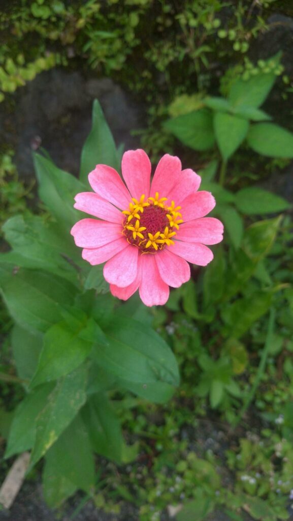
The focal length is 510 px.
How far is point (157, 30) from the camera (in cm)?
26.3
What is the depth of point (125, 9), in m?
0.25
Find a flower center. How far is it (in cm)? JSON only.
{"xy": [151, 223], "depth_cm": 20.2}
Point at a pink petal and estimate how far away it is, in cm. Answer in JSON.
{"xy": [152, 283], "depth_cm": 19.5}
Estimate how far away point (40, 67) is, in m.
0.27
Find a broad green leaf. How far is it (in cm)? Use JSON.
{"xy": [59, 411], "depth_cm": 22.1}
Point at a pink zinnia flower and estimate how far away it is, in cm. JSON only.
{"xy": [146, 226], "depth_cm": 20.2}
